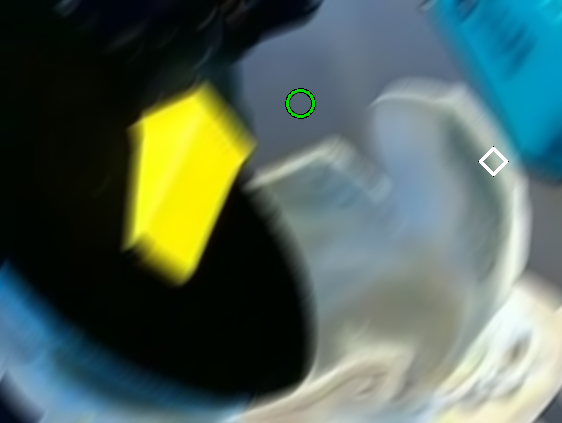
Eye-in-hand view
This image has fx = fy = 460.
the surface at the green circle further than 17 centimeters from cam yes
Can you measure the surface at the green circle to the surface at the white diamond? 28.8 centimeters
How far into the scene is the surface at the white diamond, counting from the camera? 10.0 centimeters
